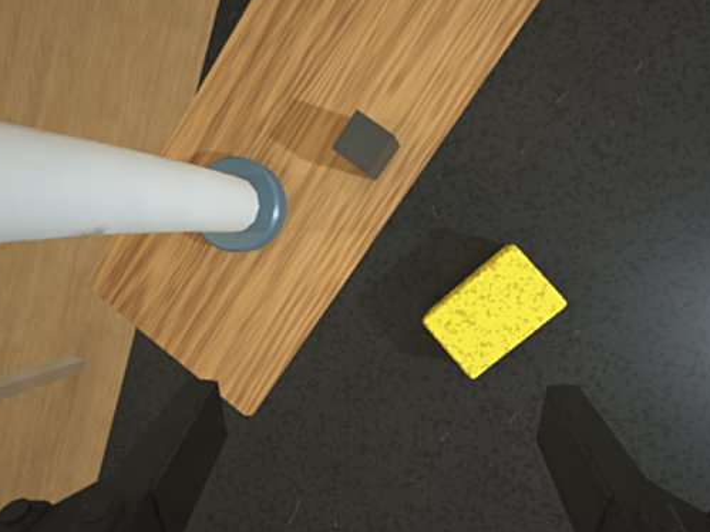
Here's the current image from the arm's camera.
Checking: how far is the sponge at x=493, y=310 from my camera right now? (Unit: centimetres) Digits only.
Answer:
31.8
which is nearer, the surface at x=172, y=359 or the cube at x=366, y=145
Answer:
cube at x=366, y=145
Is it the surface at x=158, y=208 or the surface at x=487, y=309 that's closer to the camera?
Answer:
surface at x=158, y=208
